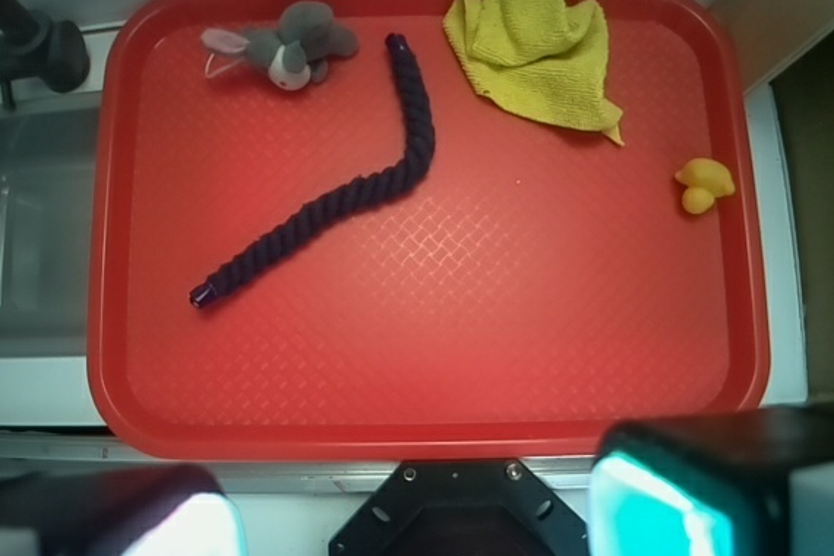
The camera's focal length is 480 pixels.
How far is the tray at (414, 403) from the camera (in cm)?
29.3
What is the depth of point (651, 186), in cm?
30.3
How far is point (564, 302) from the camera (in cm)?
29.5
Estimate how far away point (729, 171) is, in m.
0.30
